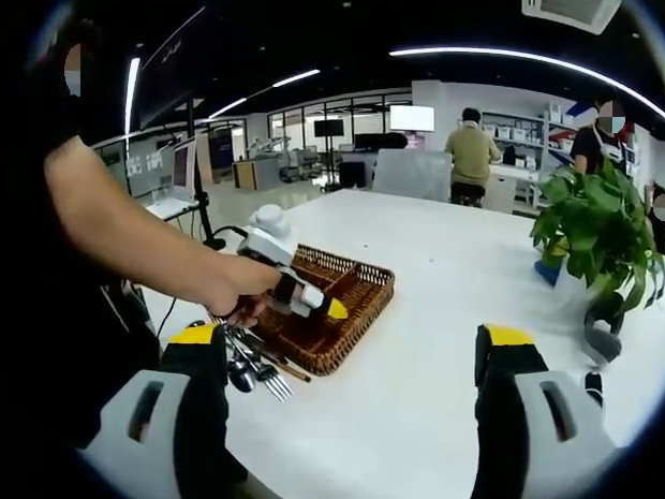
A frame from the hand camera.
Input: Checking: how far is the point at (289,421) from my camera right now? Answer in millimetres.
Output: about 236 millimetres
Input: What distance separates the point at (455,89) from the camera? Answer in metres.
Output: about 3.685 metres
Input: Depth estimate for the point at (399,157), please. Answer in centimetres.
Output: about 116.9 centimetres
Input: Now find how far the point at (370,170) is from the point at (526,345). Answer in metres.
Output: about 4.886 metres
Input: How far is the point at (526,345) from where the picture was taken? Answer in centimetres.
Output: about 6.3 centimetres
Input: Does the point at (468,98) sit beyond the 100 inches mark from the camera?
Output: yes
